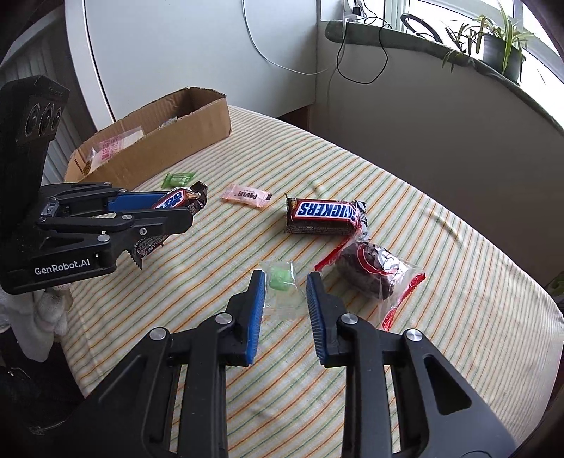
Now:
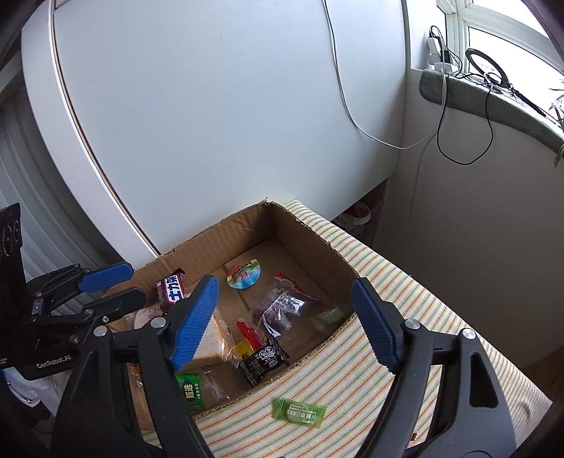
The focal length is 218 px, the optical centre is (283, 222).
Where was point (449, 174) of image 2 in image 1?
[355, 95]
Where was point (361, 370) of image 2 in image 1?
[227, 155]
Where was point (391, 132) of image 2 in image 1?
[302, 66]
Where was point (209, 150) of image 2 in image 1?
[158, 64]
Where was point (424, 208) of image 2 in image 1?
[340, 128]
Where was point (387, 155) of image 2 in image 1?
[301, 85]
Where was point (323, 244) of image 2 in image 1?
[209, 92]
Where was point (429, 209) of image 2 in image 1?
[343, 128]
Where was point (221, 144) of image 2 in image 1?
[165, 61]
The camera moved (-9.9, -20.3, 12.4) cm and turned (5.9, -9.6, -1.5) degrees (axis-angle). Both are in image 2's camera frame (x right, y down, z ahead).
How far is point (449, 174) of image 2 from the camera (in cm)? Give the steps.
Match in image 1: (355, 95)
Lens distortion: too large to triangulate
Depth ≈ 42.1 cm
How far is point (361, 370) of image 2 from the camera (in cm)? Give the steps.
Match in image 1: (227, 155)
Lens distortion: too large to triangulate
Depth ≈ 16.4 cm
